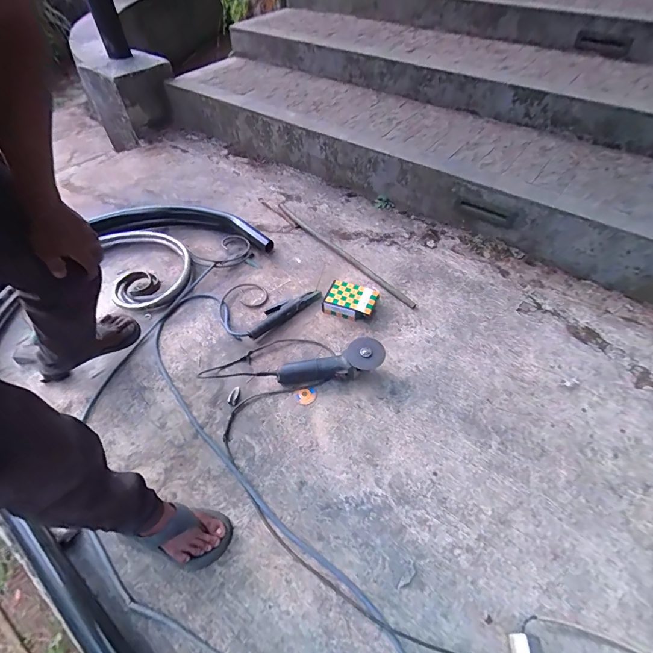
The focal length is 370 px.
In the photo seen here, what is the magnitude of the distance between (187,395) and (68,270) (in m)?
0.51

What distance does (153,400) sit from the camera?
1021 millimetres

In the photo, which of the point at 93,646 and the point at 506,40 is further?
the point at 506,40

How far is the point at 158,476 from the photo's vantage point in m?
0.88

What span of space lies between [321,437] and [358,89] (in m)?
1.81

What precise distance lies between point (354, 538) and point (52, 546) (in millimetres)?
607

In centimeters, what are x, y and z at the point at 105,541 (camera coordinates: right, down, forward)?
(-47.7, 46.4, 78.9)

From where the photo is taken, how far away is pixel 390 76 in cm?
181.8

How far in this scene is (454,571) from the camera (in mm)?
754

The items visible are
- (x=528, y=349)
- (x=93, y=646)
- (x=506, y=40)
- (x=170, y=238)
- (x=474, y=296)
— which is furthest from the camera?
(x=506, y=40)

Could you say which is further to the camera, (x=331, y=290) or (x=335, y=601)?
(x=331, y=290)

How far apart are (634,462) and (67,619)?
4.111 ft

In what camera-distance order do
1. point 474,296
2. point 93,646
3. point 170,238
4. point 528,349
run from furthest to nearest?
point 170,238, point 474,296, point 528,349, point 93,646

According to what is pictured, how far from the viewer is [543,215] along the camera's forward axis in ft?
4.30

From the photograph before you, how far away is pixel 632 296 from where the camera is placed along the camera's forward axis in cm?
129.5

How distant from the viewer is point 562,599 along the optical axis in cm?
72.5

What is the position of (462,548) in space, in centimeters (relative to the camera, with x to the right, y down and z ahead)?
(29.0, 47.3, 77.9)

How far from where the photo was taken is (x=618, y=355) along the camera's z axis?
1.13 metres

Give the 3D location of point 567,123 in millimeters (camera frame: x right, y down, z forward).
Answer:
(1037, -872, 1573)

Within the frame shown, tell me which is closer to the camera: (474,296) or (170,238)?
(474,296)

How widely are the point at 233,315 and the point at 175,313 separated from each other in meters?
0.20

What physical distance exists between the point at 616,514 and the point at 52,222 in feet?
4.05

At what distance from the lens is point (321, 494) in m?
0.85
